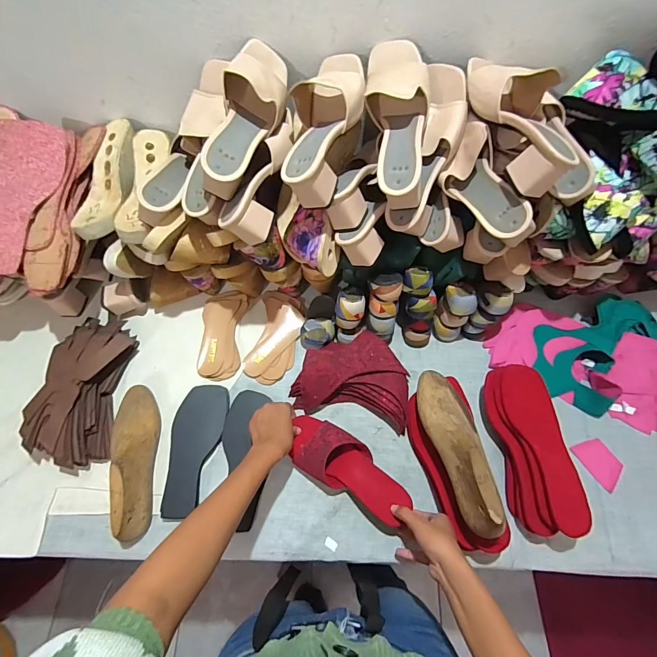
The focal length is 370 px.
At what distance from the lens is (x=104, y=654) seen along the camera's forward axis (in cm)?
24.2

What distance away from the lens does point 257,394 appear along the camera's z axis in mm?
663

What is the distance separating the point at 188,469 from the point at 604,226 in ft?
2.38

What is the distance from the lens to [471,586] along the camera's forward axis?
1.350ft

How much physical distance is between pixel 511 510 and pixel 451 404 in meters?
0.19

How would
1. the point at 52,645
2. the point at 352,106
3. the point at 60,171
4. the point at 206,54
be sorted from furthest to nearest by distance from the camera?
the point at 60,171 > the point at 206,54 > the point at 352,106 > the point at 52,645

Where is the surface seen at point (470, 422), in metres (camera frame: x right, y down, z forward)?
(0.218, 0.145, 0.565)

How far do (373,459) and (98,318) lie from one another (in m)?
0.60

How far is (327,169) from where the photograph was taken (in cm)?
47.9

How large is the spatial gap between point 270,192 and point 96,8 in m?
0.34

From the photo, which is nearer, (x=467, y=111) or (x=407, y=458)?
(x=467, y=111)

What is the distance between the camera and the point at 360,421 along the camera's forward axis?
644mm

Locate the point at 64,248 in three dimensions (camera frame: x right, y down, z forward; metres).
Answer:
(-0.426, -0.129, 0.594)

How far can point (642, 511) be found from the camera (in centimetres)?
57.2

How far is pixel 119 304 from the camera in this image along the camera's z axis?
2.322ft

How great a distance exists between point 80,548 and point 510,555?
65.9cm

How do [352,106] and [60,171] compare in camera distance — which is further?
[60,171]

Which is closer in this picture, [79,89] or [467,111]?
[467,111]

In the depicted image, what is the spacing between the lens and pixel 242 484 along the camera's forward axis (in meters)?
0.43

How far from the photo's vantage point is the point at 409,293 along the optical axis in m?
0.62

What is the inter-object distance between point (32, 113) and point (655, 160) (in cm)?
98.8

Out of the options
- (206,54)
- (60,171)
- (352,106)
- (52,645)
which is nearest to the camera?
(52,645)

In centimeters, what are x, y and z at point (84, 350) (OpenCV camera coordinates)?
(-42.9, 3.9, 64.7)
